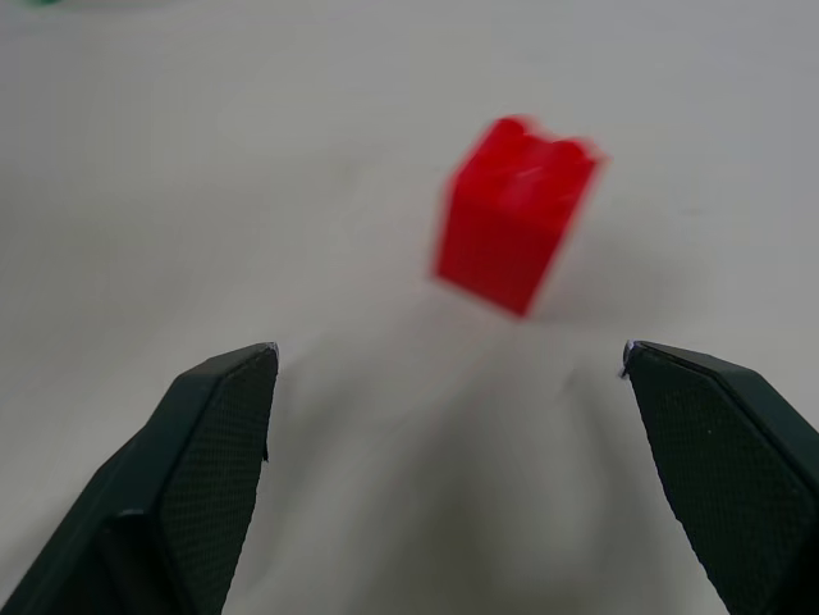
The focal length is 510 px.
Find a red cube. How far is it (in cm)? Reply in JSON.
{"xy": [516, 192], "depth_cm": 11.3}
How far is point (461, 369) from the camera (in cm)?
12.7
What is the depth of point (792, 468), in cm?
5.9
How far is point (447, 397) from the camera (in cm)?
12.2
